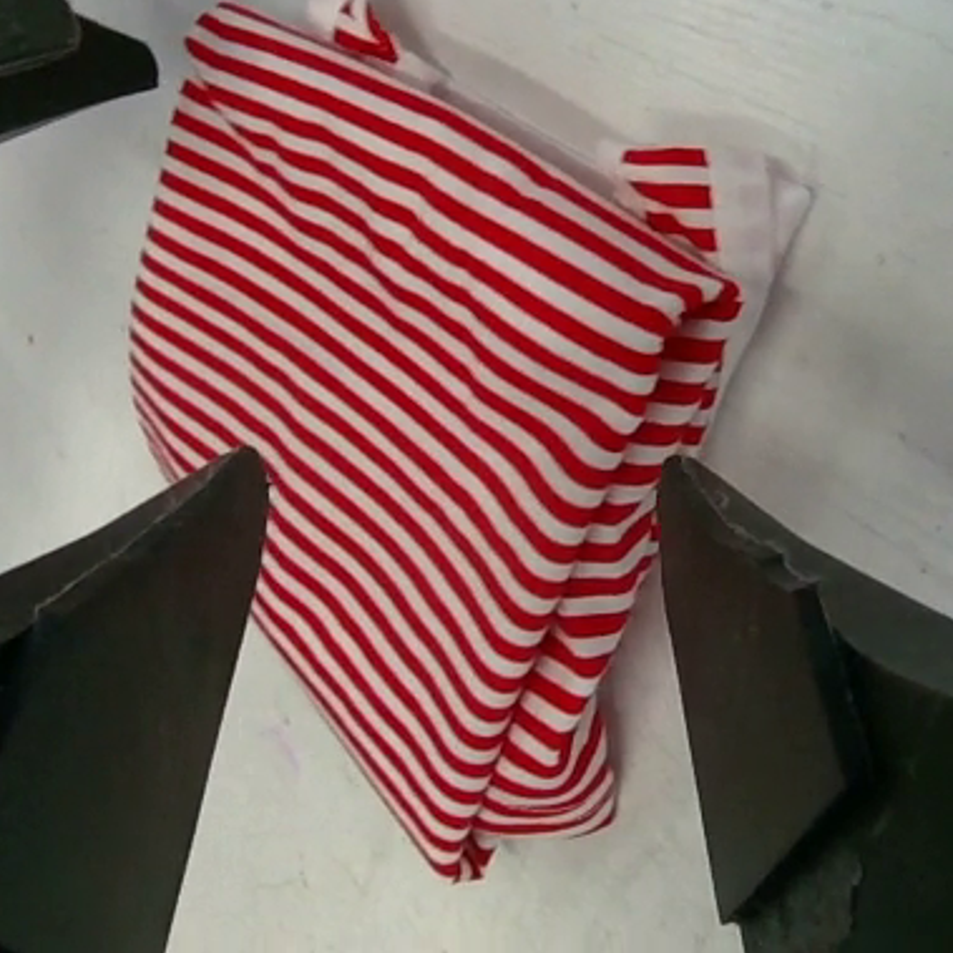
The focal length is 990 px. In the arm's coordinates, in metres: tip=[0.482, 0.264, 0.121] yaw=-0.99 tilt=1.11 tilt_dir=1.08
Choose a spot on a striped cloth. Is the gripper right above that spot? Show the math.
Striped cloth: pixel (463, 353)
Going straight down, the gripper lands at: (773, 451)
Offset right in the image: about -0.064 m
Offset up in the image: about 0.021 m
Image right, in the arm's axes = (cos(yaw), sin(yaw)) = (cos(-0.99), sin(-0.99)) = (0.549, -0.836)
Image up, in the arm's axes = (-sin(yaw), cos(yaw)) = (0.836, 0.549)
Move = offset right * image right + offset up * image up = -0.064 * (0.549, -0.836) + 0.021 * (0.836, 0.549) = (-0.018, 0.065) m
Goal = tip + move = (0.482, 0.264) + (-0.018, 0.065) = (0.464, 0.329) m
Length of the move = sqrt((-0.018)^2 + 0.065^2) = 0.067 m
Lined up (within 0.02 m)? 0.067 >= 0.02, so no
